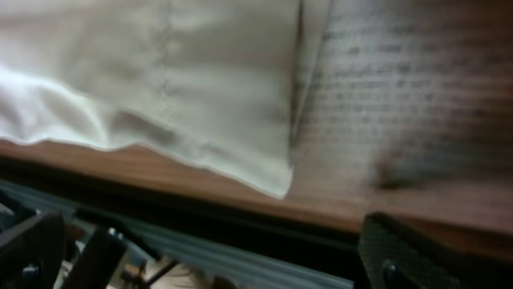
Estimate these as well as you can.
[request] Could you tell me how far to the left or right the cream cloth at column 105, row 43 is from the fingers in cm? Digits only. Use signs: + is right.
[reply] -3.2
[request] What advance is still needed to bring the fingertips level with the cream cloth in cm? Digits only.
[reply] 2.3
